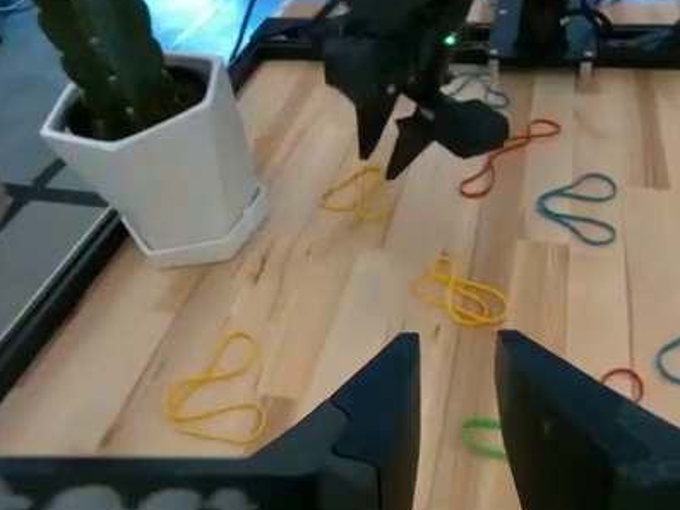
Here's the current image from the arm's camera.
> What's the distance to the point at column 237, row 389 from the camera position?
About 16.1 in.
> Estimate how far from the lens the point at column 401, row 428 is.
That's 2.7 in.
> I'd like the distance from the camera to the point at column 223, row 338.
Estimated at 17.4 in.
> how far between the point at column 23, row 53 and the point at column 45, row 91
They're about 19.2 in apart.
